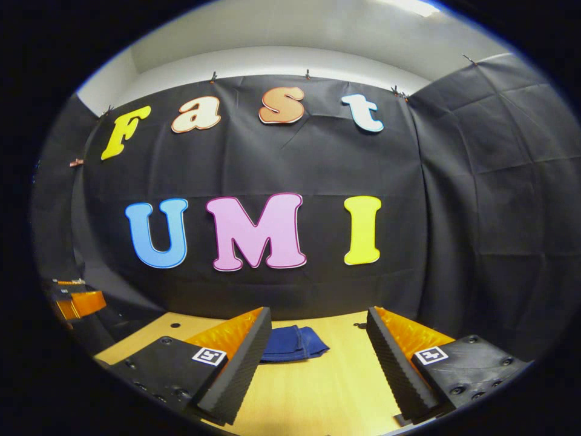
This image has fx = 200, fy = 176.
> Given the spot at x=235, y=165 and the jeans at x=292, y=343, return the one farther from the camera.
the spot at x=235, y=165
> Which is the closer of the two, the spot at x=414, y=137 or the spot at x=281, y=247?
the spot at x=281, y=247
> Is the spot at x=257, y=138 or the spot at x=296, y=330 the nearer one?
the spot at x=296, y=330
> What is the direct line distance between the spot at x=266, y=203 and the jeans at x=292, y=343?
59.3 cm
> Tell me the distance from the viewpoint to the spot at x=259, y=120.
78.9 cm
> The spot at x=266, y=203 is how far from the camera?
72.9 cm
